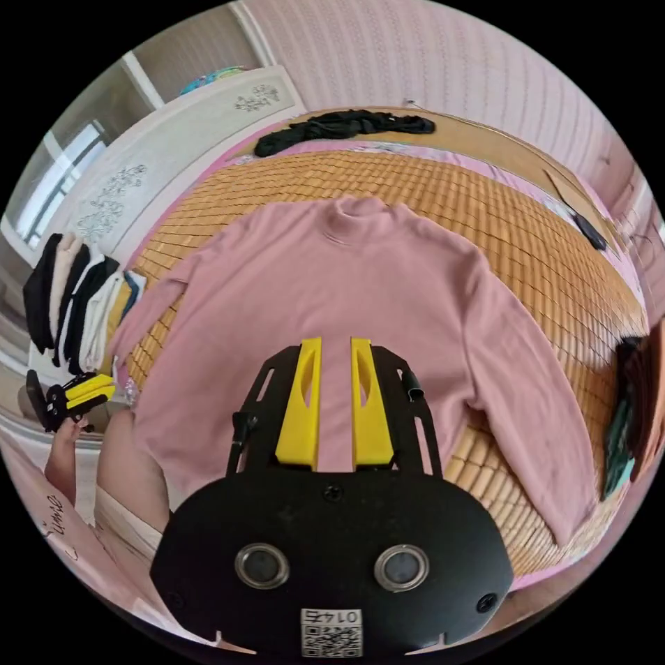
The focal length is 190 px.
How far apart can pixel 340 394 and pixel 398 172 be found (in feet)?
1.623

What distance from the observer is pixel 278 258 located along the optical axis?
0.310 m

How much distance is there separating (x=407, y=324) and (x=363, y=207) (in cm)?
22.7

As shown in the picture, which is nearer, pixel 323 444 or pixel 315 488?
pixel 315 488

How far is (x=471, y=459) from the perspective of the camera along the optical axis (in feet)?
0.523

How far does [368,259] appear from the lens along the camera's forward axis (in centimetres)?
27.3

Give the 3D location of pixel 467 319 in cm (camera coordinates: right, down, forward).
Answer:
(17.3, -1.8, 21.4)

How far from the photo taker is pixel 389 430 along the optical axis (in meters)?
0.064

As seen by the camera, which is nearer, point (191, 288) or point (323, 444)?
point (323, 444)

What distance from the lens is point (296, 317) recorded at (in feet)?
0.860

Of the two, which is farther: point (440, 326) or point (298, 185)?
point (298, 185)

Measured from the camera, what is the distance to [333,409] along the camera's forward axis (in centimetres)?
20.9

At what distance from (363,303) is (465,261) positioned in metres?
0.169

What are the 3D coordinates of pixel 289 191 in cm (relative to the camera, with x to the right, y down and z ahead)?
(-10.4, -34.4, 40.0)

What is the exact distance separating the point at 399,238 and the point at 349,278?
0.359 ft

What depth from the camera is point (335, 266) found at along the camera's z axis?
28.0 cm

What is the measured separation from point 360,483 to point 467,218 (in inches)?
16.38

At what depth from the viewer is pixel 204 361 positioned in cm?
25.6

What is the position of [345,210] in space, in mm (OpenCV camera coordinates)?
(22, -216, 308)

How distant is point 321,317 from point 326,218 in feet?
0.636

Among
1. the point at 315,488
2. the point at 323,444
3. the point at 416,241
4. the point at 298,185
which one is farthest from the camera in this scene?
the point at 298,185

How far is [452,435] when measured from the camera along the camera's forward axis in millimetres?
174

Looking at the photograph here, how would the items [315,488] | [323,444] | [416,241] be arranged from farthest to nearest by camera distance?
[416,241] → [323,444] → [315,488]
